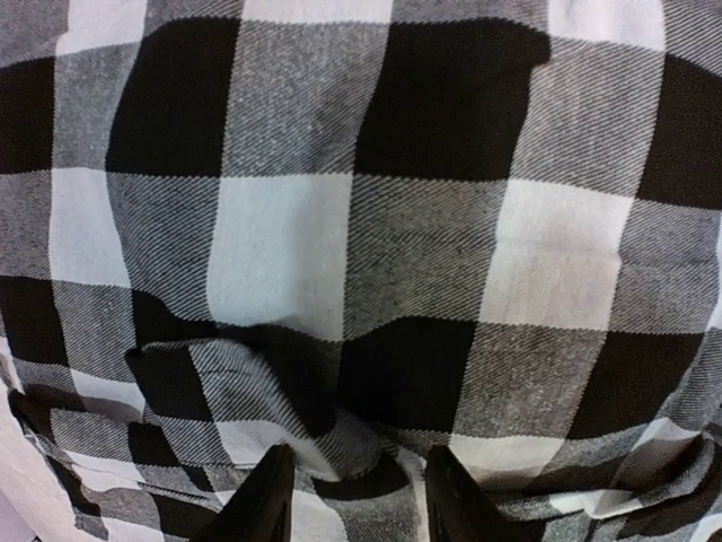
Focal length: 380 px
[request] What distance separates the point at <382, 106> from the point at <578, 190> in centimeters? Number only.
[reply] 5.3
[request] Give me the depth of the point at <288, 69>. Answer in centimeters. Number only.
[reply] 8.1
[request] What distance separates the point at <645, 238> from the camera in centimeters? Number only.
[reply] 8.5
[request] Tell me the distance between the point at <645, 238> and the point at <122, 102>. Answer in centimeters. Number only.
[reply] 15.0
[request] From where this photo was taken, how far away is the point at <328, 447> in centimeters? Number only.
[reply] 9.4
[request] how about the point at <122, 102>, is it farther than 5cm from the camera
[reply] yes
